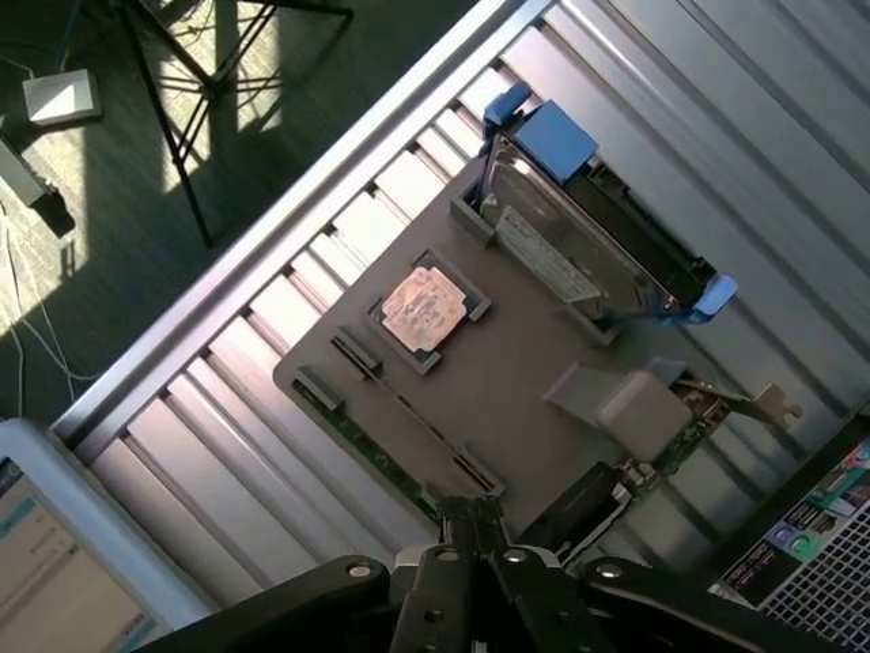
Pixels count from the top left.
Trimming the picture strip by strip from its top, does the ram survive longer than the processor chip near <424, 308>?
yes
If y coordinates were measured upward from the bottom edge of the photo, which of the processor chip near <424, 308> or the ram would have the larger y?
the processor chip
